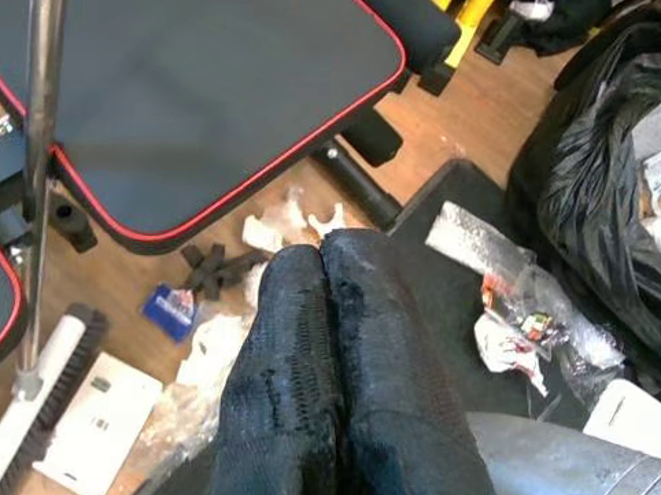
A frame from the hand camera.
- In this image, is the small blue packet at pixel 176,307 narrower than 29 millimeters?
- no
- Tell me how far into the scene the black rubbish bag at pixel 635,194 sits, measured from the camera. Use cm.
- It's about 77 centimeters away.
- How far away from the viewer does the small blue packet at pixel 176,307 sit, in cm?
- About 72 centimeters.
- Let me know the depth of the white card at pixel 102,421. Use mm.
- Depth: 649 millimeters.
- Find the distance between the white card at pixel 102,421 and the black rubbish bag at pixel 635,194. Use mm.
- Around 752 millimeters.
